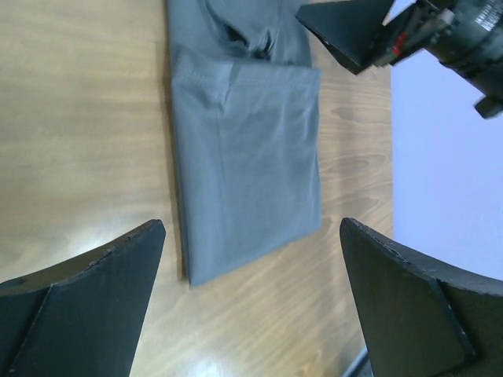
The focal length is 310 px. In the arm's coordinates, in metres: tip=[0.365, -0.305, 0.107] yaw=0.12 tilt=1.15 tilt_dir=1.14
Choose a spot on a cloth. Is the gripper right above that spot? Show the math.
Cloth: pixel (245, 82)
Going straight down, the gripper lands at: (145, 213)
Gap right in the image ~ 0.077 m
Gap up in the image ~ 0.105 m
Image right, in the arm's axes = (cos(yaw), sin(yaw)) = (cos(0.12), sin(0.12)) = (0.993, 0.120)
Image up, in the arm's axes = (-sin(yaw), cos(yaw)) = (-0.120, 0.993)
Move = gap right * image right + gap up * image up = 0.077 * (0.993, 0.120) + 0.105 * (-0.120, 0.993) = (0.064, 0.114) m
Target = tip + move = (0.365, -0.305) + (0.064, 0.114) = (0.429, -0.191) m
Length of the move = sqrt(0.064**2 + 0.114**2) = 0.131 m
Lined up (within 0.02 m)? 0.131 >= 0.02, so no
